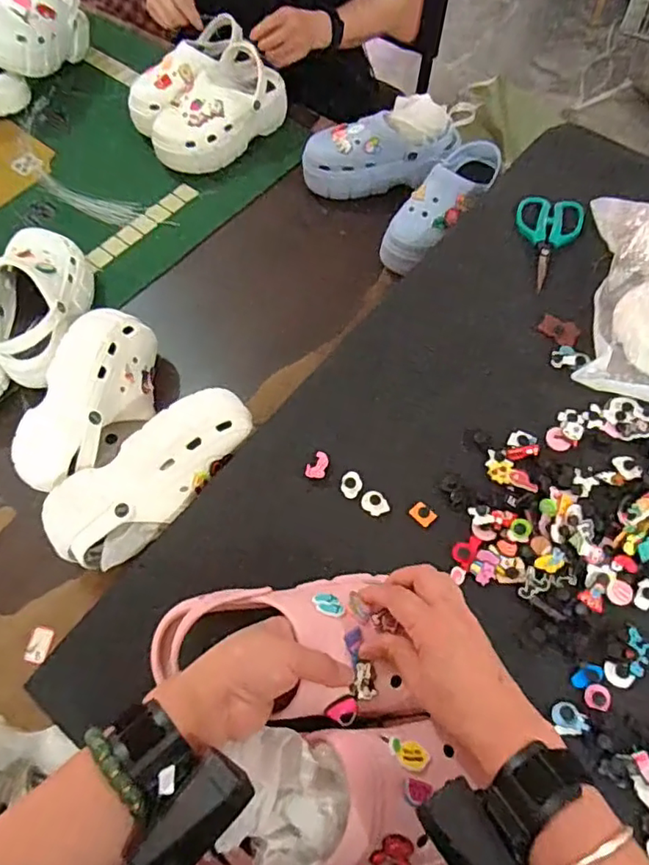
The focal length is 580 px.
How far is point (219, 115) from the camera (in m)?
0.949
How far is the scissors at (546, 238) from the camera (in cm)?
74.8
